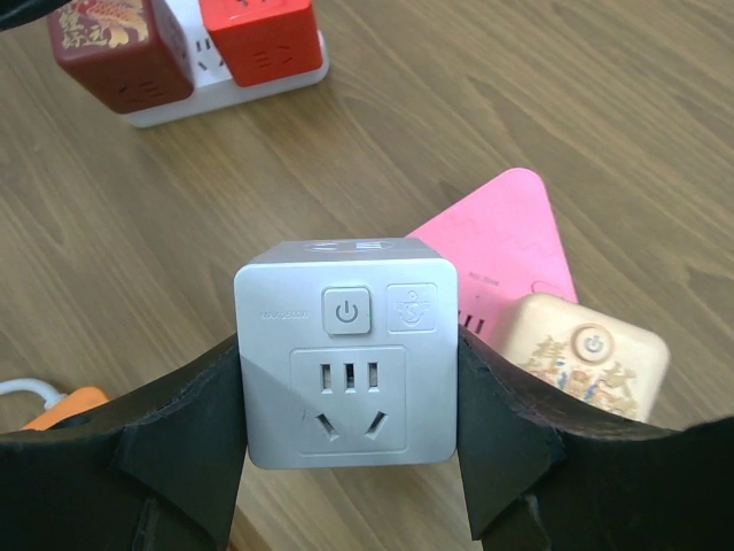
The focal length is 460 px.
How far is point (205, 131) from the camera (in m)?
0.317
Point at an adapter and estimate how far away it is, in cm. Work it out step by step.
Location: (348, 330)
Edges: (241, 356), (455, 349)
Apparent size = sqrt((455 - 241)^2 + (356 - 349)^2) = 214 px
True size: about 5.7 cm
Depth = focal length * true size / apparent size = 460 * 5.7 / 214 = 12.3 cm
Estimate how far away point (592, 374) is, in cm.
16.3
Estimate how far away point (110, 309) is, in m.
0.280
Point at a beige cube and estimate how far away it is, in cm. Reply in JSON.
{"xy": [608, 362], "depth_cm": 16.3}
